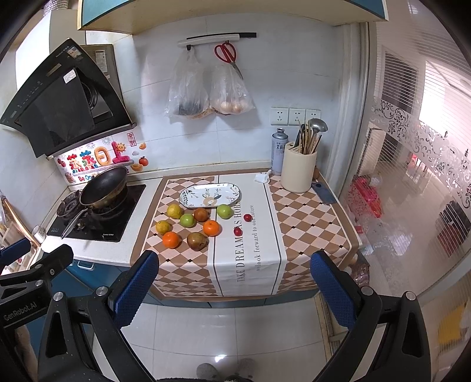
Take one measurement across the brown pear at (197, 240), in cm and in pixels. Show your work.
Actual size ≈ 6.6 cm
Edge pixels: (197, 232), (197, 251)
Size in the image = 251 − 232 = 19 px
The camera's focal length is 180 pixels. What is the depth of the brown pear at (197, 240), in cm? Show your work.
Distance from the camera = focal length × actual size ÷ size in the image = 180 × 6.6 ÷ 19 = 62.5 cm
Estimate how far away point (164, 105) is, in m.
0.722
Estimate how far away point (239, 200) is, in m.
0.793
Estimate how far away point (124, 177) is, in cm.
73.0
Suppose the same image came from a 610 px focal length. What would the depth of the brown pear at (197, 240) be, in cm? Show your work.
Distance from the camera = focal length × actual size ÷ size in the image = 610 × 6.6 ÷ 19 = 211.9 cm
